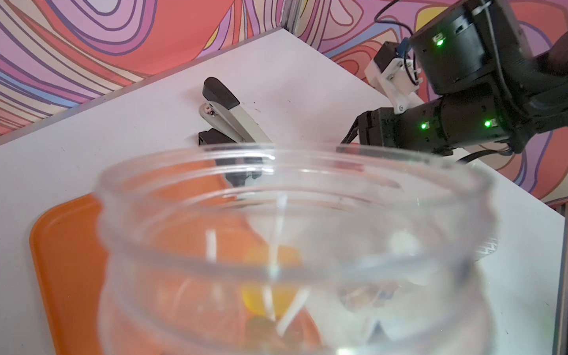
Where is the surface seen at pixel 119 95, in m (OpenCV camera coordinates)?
(-0.287, -0.132, 0.452)

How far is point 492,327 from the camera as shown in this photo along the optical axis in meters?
0.36

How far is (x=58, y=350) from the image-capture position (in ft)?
0.76

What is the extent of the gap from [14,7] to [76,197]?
0.23 m

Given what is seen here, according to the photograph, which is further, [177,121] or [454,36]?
[177,121]

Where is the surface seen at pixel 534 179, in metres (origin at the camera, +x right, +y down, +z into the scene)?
(0.518, 0.007, 0.585)

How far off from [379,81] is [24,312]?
0.48 meters

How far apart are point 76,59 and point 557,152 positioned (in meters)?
0.86

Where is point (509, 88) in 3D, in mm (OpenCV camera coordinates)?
(199, -73, 255)

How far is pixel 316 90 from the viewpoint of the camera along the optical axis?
58.5 centimetres

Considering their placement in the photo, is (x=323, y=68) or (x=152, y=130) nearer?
(x=152, y=130)

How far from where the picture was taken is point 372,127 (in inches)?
14.03

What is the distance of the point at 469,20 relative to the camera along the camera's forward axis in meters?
0.25

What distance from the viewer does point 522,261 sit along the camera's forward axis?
0.44 meters

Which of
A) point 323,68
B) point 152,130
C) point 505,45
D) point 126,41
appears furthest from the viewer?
point 323,68

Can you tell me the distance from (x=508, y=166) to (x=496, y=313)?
356 millimetres

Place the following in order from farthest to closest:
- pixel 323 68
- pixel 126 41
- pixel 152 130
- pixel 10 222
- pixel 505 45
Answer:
pixel 323 68, pixel 126 41, pixel 152 130, pixel 10 222, pixel 505 45

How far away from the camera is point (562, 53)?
237 mm

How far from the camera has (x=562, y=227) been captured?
51.0 centimetres

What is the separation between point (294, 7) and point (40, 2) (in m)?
0.57

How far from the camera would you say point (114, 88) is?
1.545 feet

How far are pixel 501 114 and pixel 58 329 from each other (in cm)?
46.6

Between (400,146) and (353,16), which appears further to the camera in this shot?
(353,16)
